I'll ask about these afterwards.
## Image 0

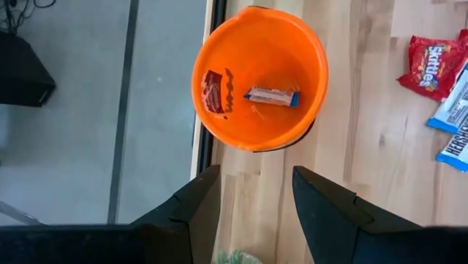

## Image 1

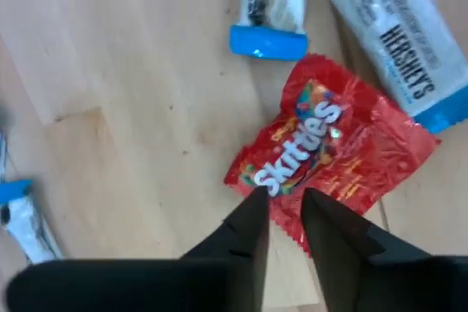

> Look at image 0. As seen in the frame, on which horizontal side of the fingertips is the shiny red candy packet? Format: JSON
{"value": "right"}
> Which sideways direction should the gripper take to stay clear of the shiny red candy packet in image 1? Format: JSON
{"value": "left"}
